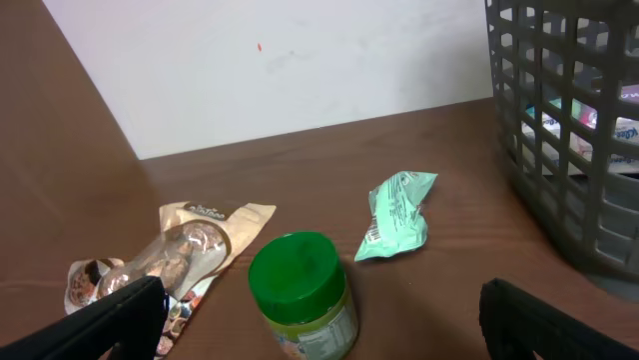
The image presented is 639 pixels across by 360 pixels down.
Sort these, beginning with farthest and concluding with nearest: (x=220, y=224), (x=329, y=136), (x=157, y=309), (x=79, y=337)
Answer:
(x=329, y=136) > (x=220, y=224) > (x=157, y=309) > (x=79, y=337)

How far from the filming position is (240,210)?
42.9 cm

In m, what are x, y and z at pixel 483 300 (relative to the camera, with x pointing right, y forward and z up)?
(0.047, 0.093, -0.034)

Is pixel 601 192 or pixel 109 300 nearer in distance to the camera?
pixel 109 300

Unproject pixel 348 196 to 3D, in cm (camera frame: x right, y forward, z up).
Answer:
(3.6, 42.5, -2.1)

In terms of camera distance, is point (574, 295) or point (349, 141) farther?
point (349, 141)

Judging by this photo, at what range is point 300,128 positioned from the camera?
25.43 inches

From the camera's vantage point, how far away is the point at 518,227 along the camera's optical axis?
313mm

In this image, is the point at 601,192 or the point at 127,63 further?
the point at 127,63

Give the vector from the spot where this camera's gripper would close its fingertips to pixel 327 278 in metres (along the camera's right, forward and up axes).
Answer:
(0.005, 0.116, -0.030)

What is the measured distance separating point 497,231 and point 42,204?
663mm

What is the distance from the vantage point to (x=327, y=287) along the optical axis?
0.692ft

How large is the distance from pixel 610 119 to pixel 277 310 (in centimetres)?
21.5

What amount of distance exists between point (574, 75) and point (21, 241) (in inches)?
27.56

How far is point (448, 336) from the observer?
9.50 inches

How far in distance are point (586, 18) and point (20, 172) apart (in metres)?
0.694

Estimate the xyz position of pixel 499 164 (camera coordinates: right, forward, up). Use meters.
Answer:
(0.223, 0.404, 0.020)

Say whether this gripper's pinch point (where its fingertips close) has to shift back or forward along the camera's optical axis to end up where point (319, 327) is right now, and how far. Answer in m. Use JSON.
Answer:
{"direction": "forward", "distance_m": 0.121}

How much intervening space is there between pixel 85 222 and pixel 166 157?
0.698 feet

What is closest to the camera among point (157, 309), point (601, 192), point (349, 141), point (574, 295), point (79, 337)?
point (79, 337)

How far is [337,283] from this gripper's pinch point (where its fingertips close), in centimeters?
13.1

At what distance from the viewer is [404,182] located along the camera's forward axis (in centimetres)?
33.0

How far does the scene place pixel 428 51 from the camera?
539mm

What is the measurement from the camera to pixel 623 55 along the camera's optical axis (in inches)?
5.72

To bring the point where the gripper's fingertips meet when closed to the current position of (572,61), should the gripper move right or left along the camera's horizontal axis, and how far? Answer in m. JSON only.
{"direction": "right", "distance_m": 0.143}

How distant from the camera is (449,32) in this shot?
521 mm

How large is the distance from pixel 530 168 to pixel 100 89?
2.445 feet
